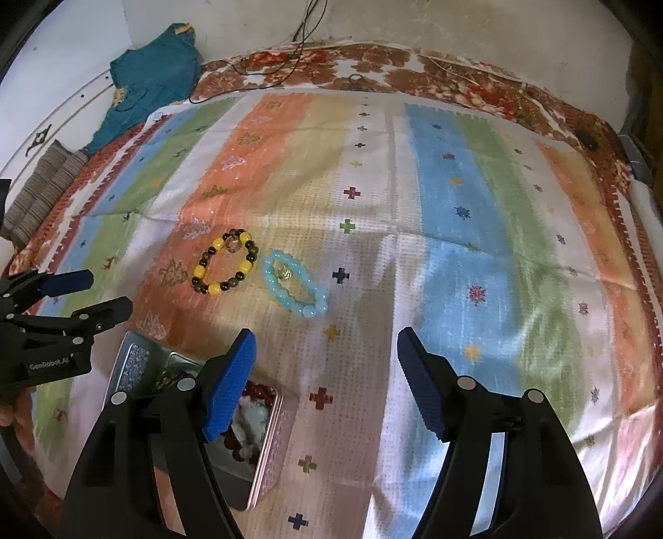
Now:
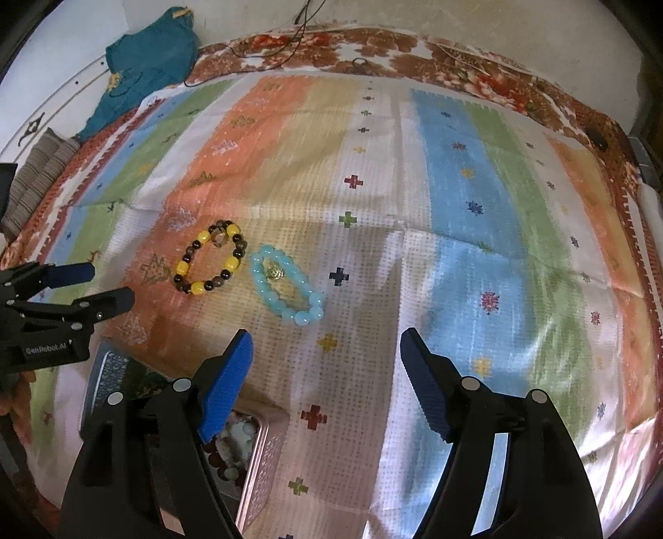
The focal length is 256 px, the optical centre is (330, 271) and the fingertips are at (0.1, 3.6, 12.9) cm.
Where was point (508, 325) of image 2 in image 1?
[495, 315]
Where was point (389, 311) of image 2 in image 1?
[386, 304]
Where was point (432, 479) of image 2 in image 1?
[431, 456]
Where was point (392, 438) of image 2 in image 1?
[391, 415]
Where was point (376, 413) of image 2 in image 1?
[376, 392]
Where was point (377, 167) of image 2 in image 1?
[373, 179]
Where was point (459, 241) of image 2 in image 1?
[447, 242]
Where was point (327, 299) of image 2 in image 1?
[331, 295]
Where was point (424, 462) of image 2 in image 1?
[422, 438]
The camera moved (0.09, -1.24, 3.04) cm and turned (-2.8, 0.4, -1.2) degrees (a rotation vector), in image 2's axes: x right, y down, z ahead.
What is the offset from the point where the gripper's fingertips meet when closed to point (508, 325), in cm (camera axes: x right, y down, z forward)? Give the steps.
Same point in image 1: (495, 315)
Lens distortion: too large to triangulate
Depth ≈ 18.7 cm
Right of the camera ≈ 16.1 cm
Down from the camera ≈ 4.9 cm
From the fingertips = (right, down, depth) − fingertips = (16.1, 4.9, 18.7) − (0.1, 3.6, 12.9) = (16.0, 1.3, 5.8) cm
If I closed now, would that point be between the fingertips? no
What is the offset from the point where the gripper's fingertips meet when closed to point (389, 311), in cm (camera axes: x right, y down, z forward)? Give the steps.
Same point in image 1: (386, 304)
Lens distortion: small
With the camera's turn undone = (386, 304) rotated by (2.8, -0.4, 1.2) degrees = (383, 292)
Shift in y = 292 − 311 = -19 px
Pixels from centre = 292 − 271 = 21 px
Depth = (focal length × move down − pixels from centre × move ahead) ÷ shift = (256 × (-1.24) − 21 × 3.04) ÷ (-19) = (-317.44 − 63.84) ÷ (-19) = -381.28 ÷ (-19) = 20.1 cm
Right of the camera ≈ 4.7 cm
Down from the camera ≈ 3.3 cm
From the fingertips = (right, down, depth) − fingertips = (4.7, 3.3, 20.1) − (0.1, 3.6, 12.9) = (4.6, -0.3, 7.2) cm
If I closed now, would that point be between the fingertips? no
